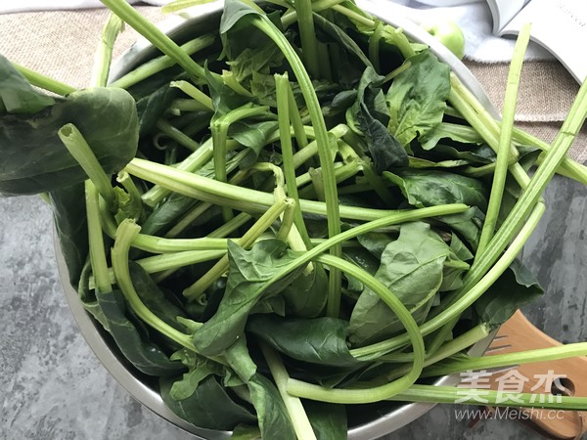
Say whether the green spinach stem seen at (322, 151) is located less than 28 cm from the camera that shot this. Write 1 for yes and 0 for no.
0
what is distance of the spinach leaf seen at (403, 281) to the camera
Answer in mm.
511 mm
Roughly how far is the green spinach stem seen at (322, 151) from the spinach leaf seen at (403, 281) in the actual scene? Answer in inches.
3.5 in
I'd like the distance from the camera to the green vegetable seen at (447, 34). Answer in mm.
744 mm
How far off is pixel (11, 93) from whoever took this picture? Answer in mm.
421 mm
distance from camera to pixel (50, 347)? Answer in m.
0.737 m
